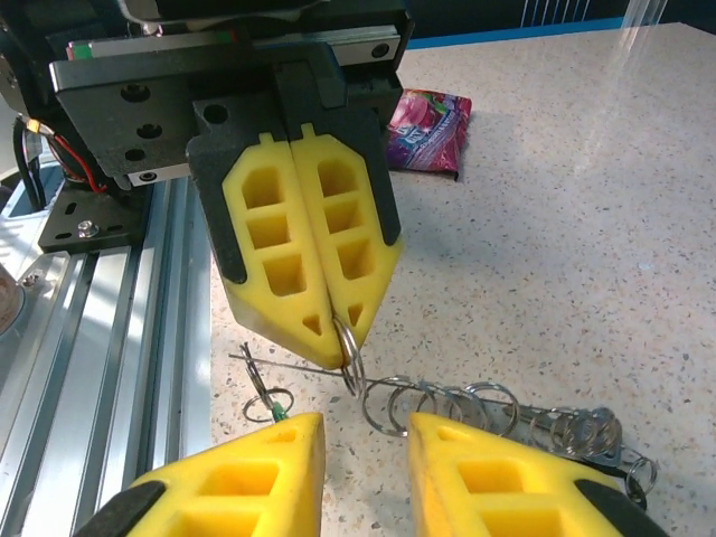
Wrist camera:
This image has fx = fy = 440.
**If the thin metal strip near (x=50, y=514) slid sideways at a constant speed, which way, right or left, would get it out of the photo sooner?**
Left

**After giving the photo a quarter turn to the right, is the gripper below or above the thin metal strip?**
Below

